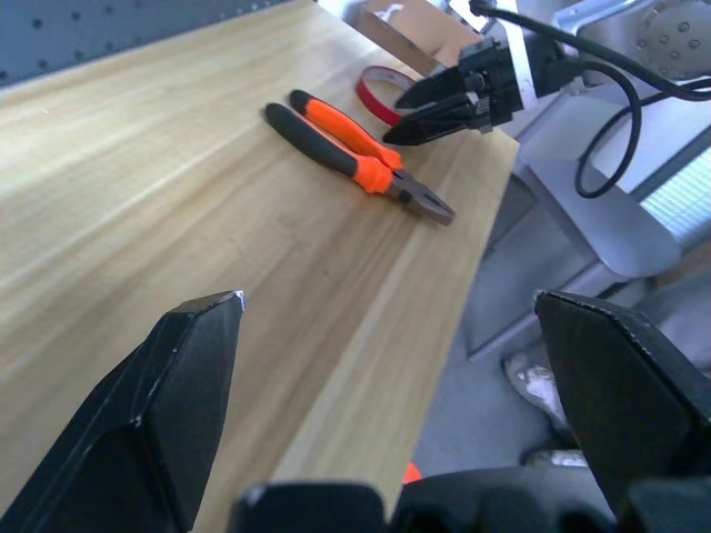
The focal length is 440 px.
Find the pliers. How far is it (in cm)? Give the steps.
Pixel: (373, 166)
Edge pixels: (280, 104), (452, 219)
Size in the image = sqrt((452 - 280)**2 + (219 - 104)**2) = 207 px
Real size ~ 14.8 cm
Depth = focal length * real size / size in the image = 440 * 14.8 / 207 = 31.5 cm
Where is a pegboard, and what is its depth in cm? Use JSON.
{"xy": [48, 36], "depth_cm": 24.6}
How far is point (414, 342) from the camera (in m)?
0.254
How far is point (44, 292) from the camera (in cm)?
18.5
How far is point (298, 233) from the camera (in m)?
0.265
